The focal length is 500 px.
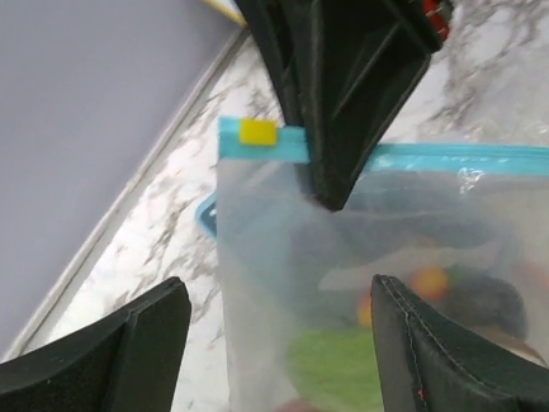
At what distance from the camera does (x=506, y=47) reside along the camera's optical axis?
2.238ft

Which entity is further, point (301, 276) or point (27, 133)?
point (27, 133)

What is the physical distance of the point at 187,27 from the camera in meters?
0.771

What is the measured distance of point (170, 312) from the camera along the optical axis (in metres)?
0.125

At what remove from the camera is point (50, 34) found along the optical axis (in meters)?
0.587

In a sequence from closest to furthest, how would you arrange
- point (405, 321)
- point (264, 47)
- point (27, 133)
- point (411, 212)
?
point (405, 321) → point (264, 47) → point (411, 212) → point (27, 133)

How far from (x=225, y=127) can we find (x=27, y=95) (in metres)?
0.483

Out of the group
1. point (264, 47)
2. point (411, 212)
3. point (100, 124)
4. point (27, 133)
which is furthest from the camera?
point (100, 124)

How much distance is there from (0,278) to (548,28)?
799mm

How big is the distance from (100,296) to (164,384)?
58.7cm

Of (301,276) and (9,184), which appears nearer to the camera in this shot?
(301,276)

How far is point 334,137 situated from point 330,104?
0.013 m

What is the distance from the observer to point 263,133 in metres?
0.195

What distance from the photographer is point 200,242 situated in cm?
66.2

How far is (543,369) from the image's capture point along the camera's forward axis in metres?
0.077

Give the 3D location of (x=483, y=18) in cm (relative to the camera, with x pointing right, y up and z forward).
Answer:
(30.7, 27.5, 72.0)

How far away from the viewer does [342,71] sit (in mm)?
203

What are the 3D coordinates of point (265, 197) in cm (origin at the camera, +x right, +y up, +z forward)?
(-0.4, 0.4, 21.5)

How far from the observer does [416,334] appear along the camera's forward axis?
0.096 metres

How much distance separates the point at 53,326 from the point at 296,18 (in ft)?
1.990

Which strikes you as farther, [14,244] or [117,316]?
[14,244]

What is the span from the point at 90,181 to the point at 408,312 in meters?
0.664

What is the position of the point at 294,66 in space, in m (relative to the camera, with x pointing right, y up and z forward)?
(0.008, 0.056, 0.204)
